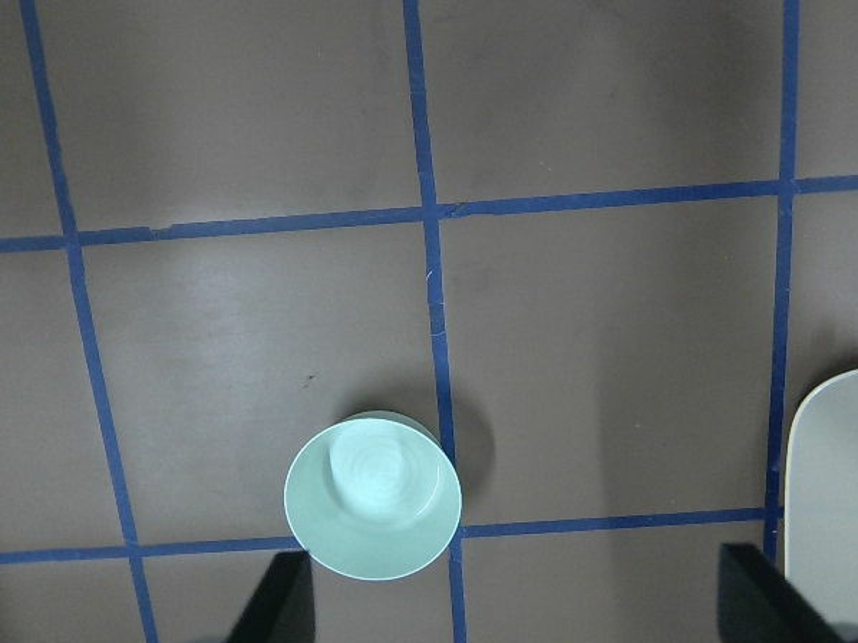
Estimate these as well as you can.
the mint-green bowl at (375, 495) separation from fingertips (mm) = 346
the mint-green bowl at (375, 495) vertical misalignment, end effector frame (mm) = down 106
